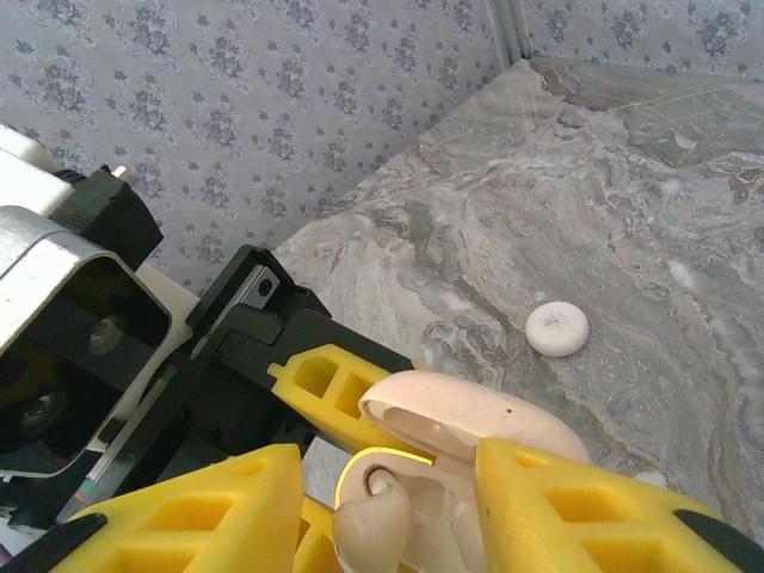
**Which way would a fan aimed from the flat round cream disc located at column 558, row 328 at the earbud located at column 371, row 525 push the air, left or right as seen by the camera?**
Left

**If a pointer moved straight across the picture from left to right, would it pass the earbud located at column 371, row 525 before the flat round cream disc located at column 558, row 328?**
Yes

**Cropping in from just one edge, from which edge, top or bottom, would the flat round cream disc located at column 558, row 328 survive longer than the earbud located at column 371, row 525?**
Bottom

